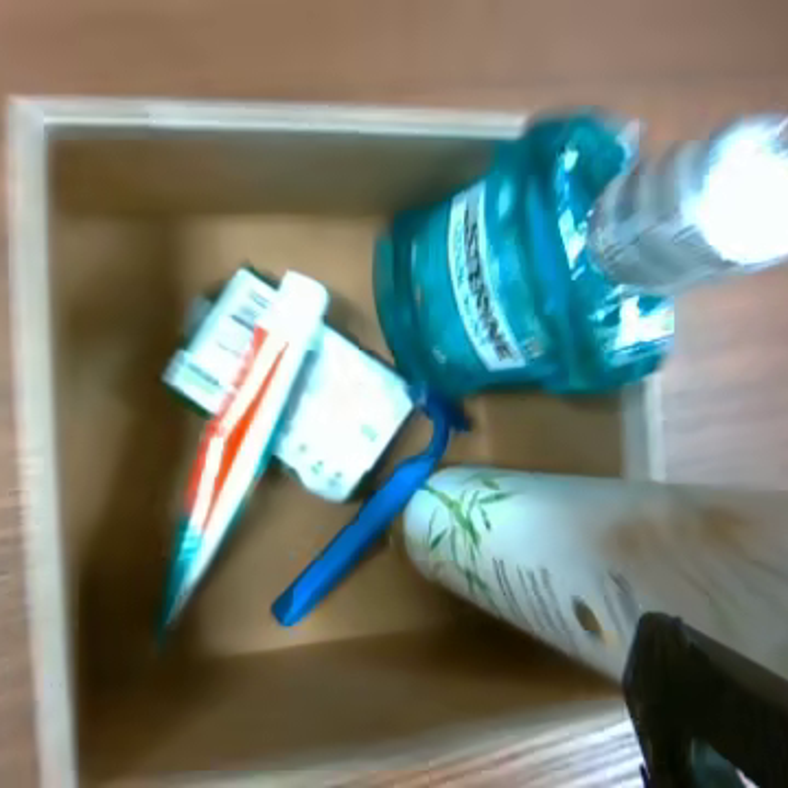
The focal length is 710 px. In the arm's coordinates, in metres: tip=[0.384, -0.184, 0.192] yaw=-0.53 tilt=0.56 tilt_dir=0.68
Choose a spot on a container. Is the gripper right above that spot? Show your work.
Container: pixel (169, 189)
Going straight down, the gripper lands at: (187, 518)
Offset right in the picture ≈ -0.010 m
Offset up in the picture ≈ 0.116 m
Picture right, in the arm's axes = (cos(yaw), sin(yaw)) = (cos(-0.53), sin(-0.53)) = (0.863, -0.506)
Picture up, in the arm's axes = (-sin(yaw), cos(yaw)) = (0.506, 0.863)
Move = offset right * picture right + offset up * picture up = -0.010 * (0.863, -0.506) + 0.116 * (0.506, 0.863) = (0.050, 0.105) m
Goal = tip + move = (0.384, -0.184) + (0.050, 0.105) = (0.434, -0.079) m
Length of the move = sqrt(0.050^2 + 0.105^2) = 0.116 m
Lined up (within 0.02 m)? 0.116 >= 0.02, so no
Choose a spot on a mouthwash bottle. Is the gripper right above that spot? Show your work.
Mouthwash bottle: pixel (535, 270)
Going straight down, the gripper lands at: (187, 518)
Offset right in the picture ≈ 0.085 m
Offset up in the picture ≈ 0.075 m
Picture right, in the arm's axes = (cos(yaw), sin(yaw)) = (cos(-0.53), sin(-0.53)) = (0.863, -0.506)
Picture up, in the arm's axes = (-sin(yaw), cos(yaw)) = (0.506, 0.863)
Move = offset right * picture right + offset up * picture up = 0.085 * (0.863, -0.506) + 0.075 * (0.506, 0.863) = (0.111, 0.022) m
Goal = tip + move = (0.384, -0.184) + (0.111, 0.022) = (0.495, -0.162) m
Length of the move = sqrt(0.111^2 + 0.022^2) = 0.113 m
Lined up (within 0.02 m)? 0.113 >= 0.02, so no
